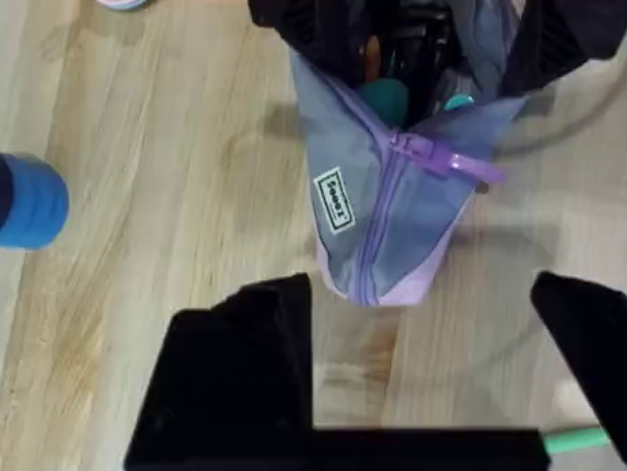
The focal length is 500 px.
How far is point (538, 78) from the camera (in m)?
0.252
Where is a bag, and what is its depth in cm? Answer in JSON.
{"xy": [397, 177], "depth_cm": 27.4}
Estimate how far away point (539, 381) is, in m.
0.327
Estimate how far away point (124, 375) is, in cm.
39.8
